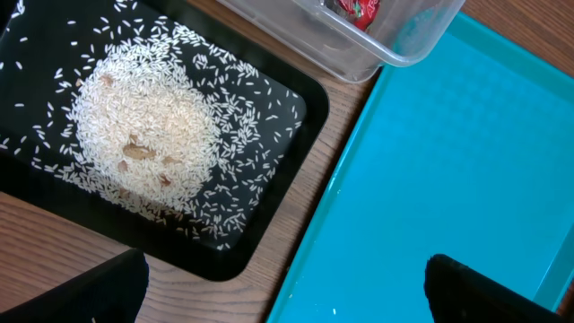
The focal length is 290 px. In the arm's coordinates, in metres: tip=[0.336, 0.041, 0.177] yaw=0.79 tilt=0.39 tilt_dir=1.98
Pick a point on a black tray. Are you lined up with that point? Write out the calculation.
Black tray: at (27, 183)
Going straight down, the gripper lands at: (257, 179)
Gap right in the image ≈ -0.189 m
Gap up in the image ≈ 0.000 m
Image right, in the arm's axes = (cos(yaw), sin(yaw)) = (cos(0.79), sin(0.79)) = (0.704, 0.710)
Image up, in the arm's axes = (-sin(yaw), cos(yaw)) = (-0.710, 0.704)
Move = gap right · image right + gap up · image up = -0.189 · (0.704, 0.710) + 0.000 · (-0.710, 0.704) = (-0.133, -0.134) m
Goal = tip + move = (0.336, 0.041) + (-0.133, -0.134) = (0.203, -0.093) m
Distance to move = √((-0.133)² + (-0.134)²) = 0.189 m
Lined up (within 0.02 m)? 0.189 ≥ 0.02, so no
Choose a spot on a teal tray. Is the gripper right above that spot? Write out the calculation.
Teal tray: at (451, 184)
Going straight down, the gripper lands at: (257, 179)
Gap right in the image ≈ 0.199 m
Gap up in the image ≈ -0.007 m
Image right, in the arm's axes = (cos(yaw), sin(yaw)) = (cos(0.79), sin(0.79)) = (0.704, 0.710)
Image up, in the arm's axes = (-sin(yaw), cos(yaw)) = (-0.710, 0.704)
Move = gap right · image right + gap up · image up = 0.199 · (0.704, 0.710) + (-0.007) · (-0.710, 0.704) = (0.145, 0.136) m
Goal = tip + move = (0.336, 0.041) + (0.145, 0.136) = (0.481, 0.177) m
Distance to move = √(0.145² + 0.136²) = 0.199 m
Lined up (within 0.02 m)? 0.199 ≥ 0.02, so no
